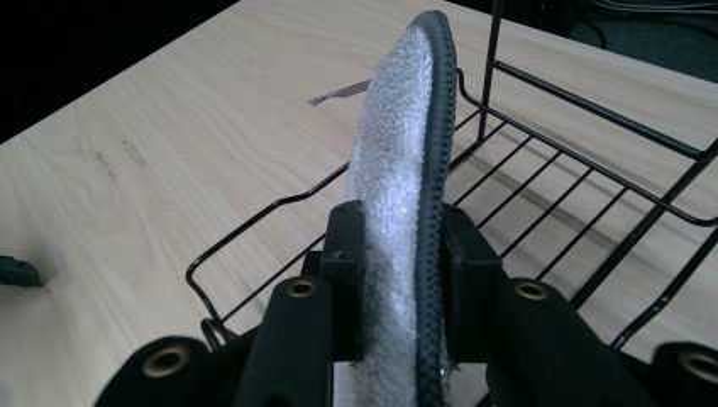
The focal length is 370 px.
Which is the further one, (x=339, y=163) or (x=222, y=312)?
(x=339, y=163)

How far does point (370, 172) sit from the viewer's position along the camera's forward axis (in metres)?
0.101

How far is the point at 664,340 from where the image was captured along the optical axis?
16.8 centimetres

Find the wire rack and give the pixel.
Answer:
[544,180]

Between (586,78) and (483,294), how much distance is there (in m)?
0.263

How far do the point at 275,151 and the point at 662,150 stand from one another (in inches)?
10.09

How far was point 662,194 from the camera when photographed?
0.682 feet

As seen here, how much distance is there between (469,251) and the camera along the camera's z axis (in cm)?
7.6

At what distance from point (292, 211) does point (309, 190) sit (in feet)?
0.061

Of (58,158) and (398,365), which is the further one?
(58,158)

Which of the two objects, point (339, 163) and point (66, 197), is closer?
point (339, 163)

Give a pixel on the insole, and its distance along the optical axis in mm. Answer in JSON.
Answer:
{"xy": [398, 161], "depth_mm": 90}

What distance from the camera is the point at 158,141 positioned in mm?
315

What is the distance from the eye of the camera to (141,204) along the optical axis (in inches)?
10.97

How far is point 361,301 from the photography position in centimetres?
8.0

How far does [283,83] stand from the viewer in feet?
1.072

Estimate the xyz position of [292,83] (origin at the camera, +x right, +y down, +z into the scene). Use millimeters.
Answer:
(-58, -105, 324)

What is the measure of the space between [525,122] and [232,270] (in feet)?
0.720

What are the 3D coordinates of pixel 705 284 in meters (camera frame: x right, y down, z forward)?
(0.168, 0.039, 0.178)
